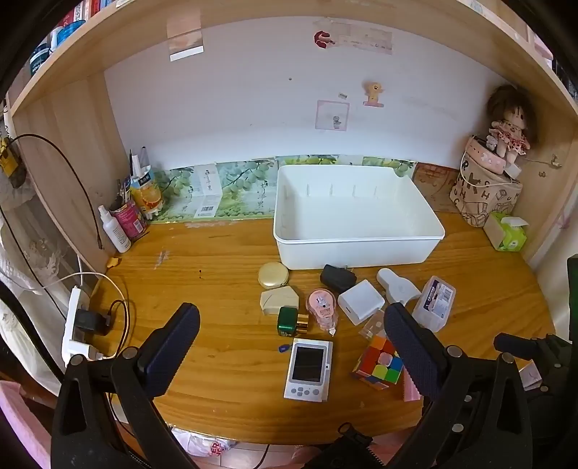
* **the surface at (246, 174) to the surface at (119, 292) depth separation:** 178 mm
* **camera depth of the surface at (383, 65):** 331 mm
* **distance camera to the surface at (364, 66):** 341 mm
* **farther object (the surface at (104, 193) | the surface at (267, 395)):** the surface at (104, 193)
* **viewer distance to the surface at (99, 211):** 366 mm
